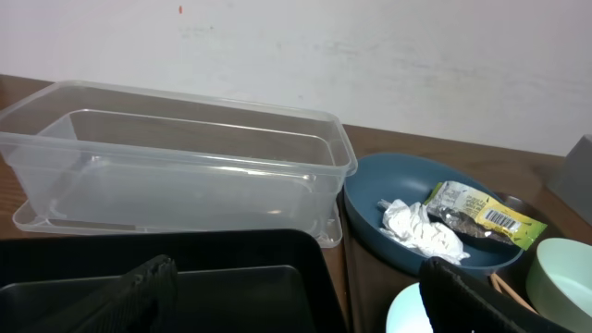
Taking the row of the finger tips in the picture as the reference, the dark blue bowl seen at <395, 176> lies above it.
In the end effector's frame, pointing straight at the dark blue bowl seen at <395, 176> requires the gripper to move down.
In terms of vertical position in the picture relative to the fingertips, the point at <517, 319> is further down.
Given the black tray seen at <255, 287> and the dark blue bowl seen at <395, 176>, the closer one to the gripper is the black tray.
